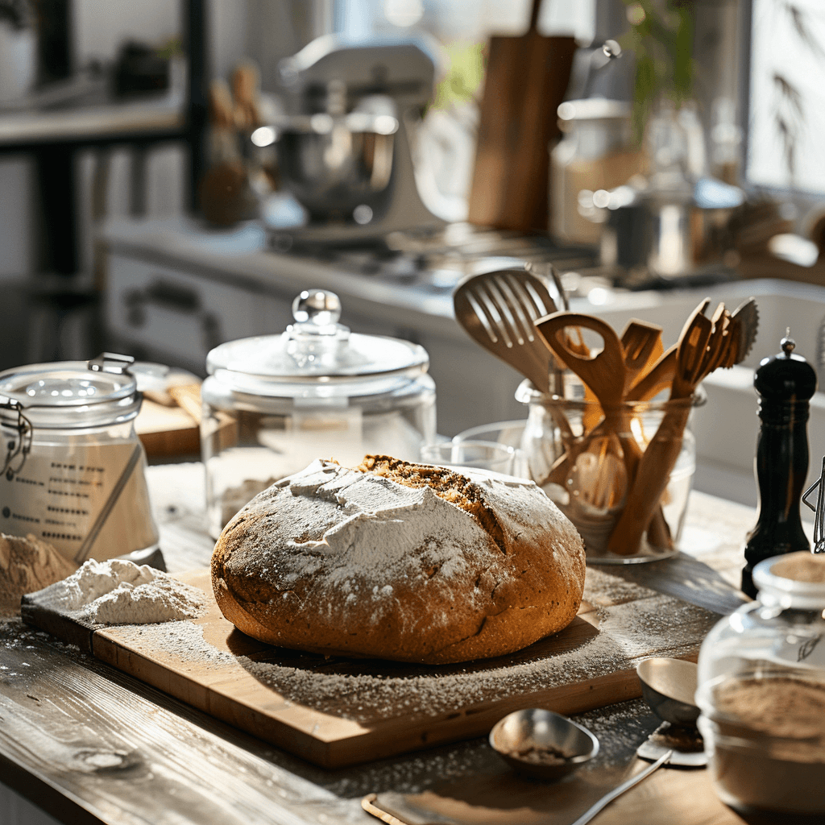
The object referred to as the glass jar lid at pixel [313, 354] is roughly 0.2m long.
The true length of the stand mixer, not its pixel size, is 0.3m.
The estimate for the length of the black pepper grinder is 0.2m.
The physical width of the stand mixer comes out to 0.2m.
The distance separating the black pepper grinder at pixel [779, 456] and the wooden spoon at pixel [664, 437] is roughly 0.1m.
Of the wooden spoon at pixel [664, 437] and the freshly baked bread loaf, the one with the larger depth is the wooden spoon.
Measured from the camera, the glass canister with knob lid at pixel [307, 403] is 1.5m away.
